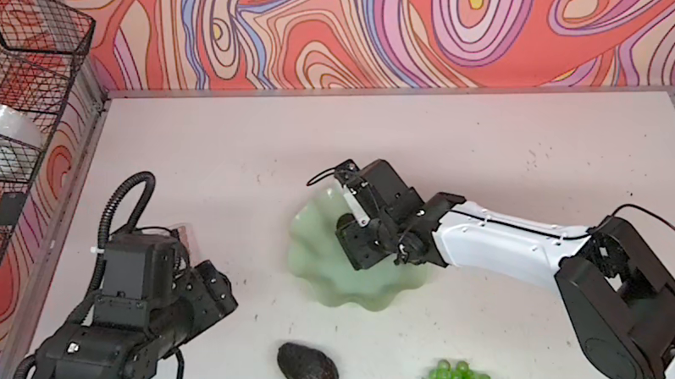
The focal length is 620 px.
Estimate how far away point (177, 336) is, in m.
0.64
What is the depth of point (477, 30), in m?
1.19
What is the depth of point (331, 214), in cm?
100.3
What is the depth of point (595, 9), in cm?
114.5
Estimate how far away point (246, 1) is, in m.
1.12
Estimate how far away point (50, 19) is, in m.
0.86
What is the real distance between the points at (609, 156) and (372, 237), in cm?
53.5
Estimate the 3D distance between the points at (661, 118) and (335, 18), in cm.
66.6
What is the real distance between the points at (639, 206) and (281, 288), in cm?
57.1
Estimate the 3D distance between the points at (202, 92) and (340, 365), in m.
0.64
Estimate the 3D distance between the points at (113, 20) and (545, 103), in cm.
85.0
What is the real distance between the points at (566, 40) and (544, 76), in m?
0.10
